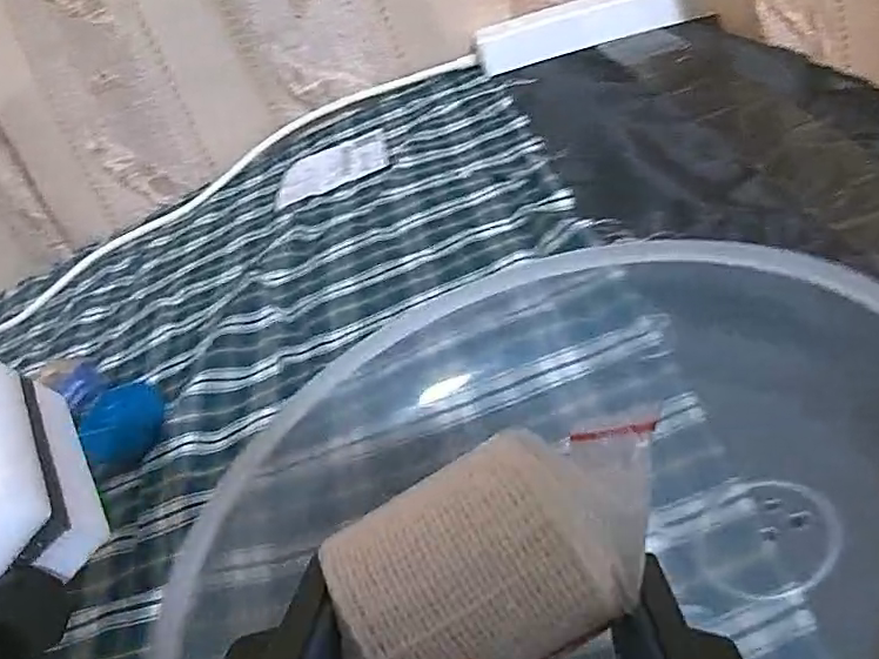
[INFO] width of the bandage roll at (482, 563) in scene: 3.4 cm
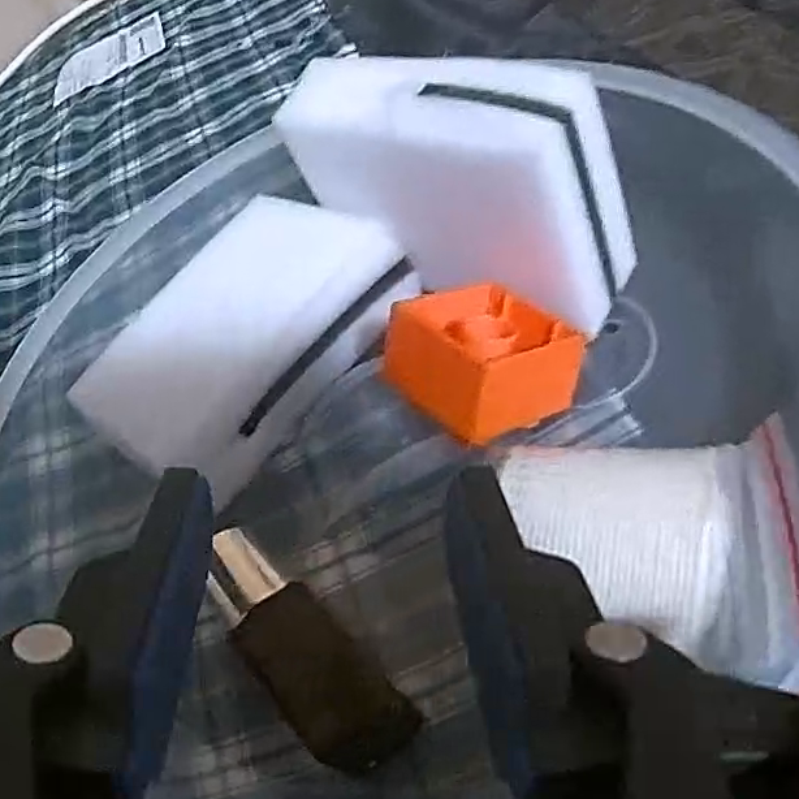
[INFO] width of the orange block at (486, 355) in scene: 4.5 cm
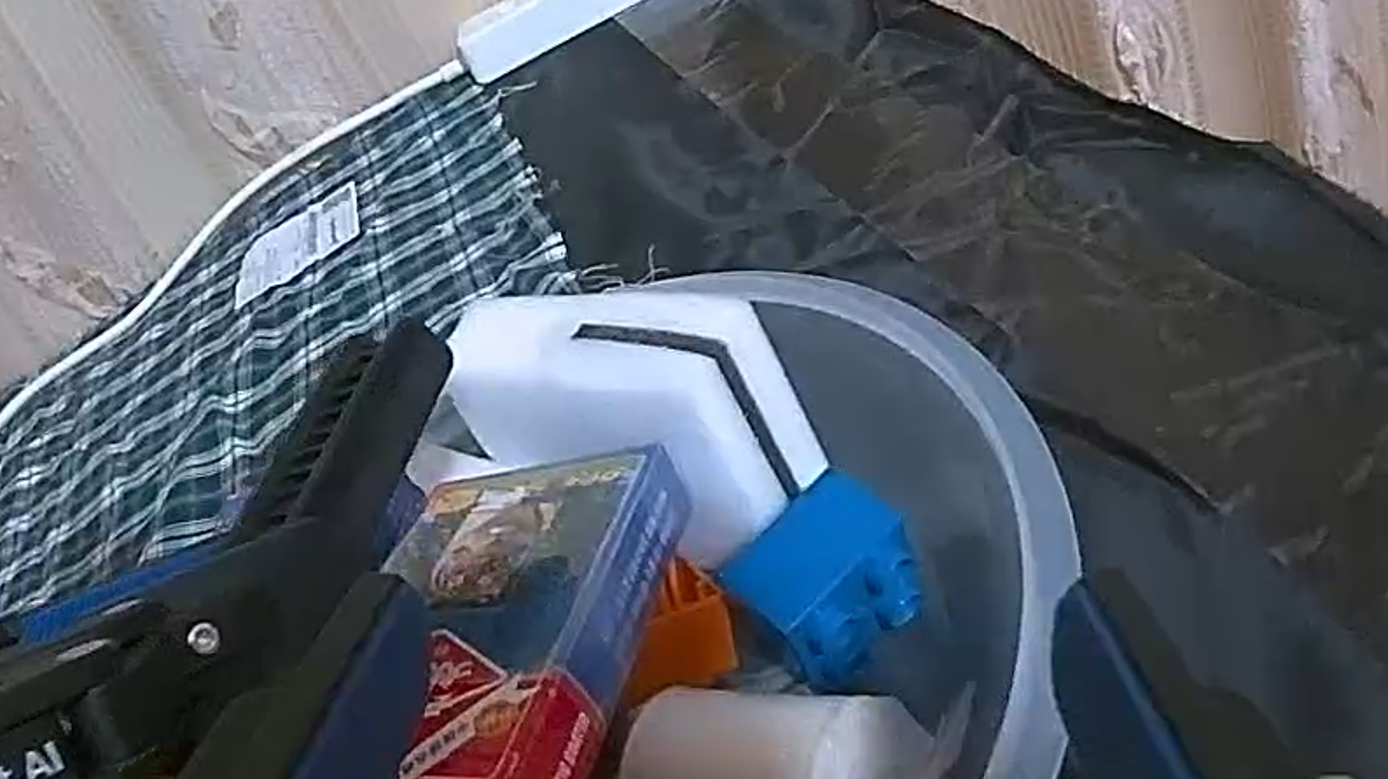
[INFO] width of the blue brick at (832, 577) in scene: 3.2 cm
